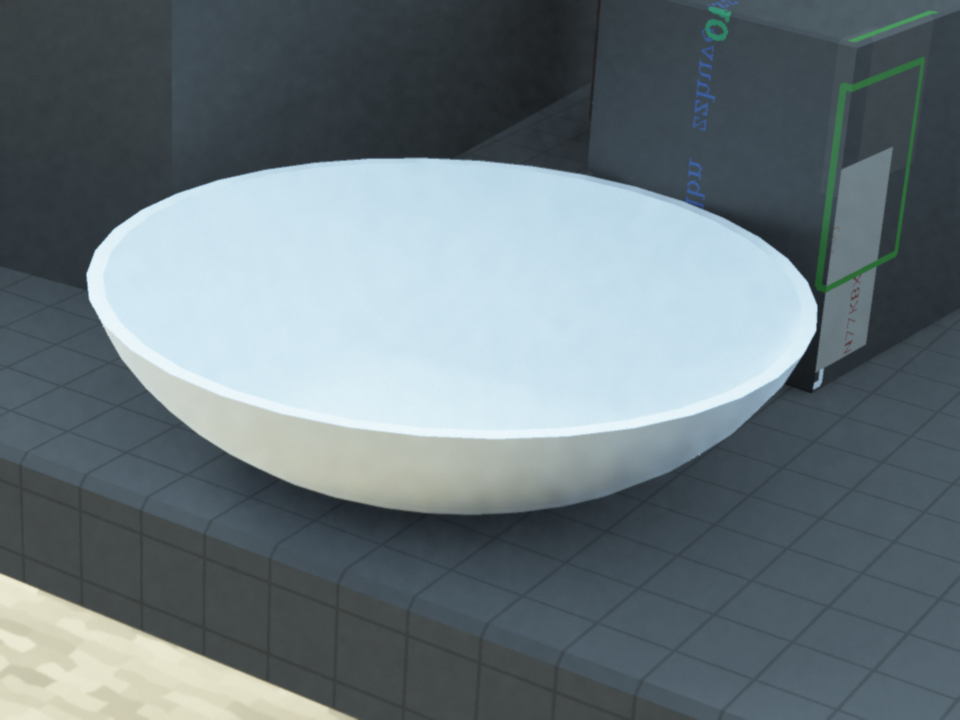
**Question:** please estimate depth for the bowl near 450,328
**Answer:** 491 millimeters

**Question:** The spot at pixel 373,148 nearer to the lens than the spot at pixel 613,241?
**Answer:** nope

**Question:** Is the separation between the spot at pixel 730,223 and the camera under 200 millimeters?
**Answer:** nope

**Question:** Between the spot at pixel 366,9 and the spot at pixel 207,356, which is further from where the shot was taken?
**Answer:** the spot at pixel 366,9

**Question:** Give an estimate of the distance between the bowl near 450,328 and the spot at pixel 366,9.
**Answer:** 100 millimeters

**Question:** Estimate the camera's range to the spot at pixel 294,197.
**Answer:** 493 millimeters

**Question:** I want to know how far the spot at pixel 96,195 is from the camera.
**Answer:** 503 millimeters

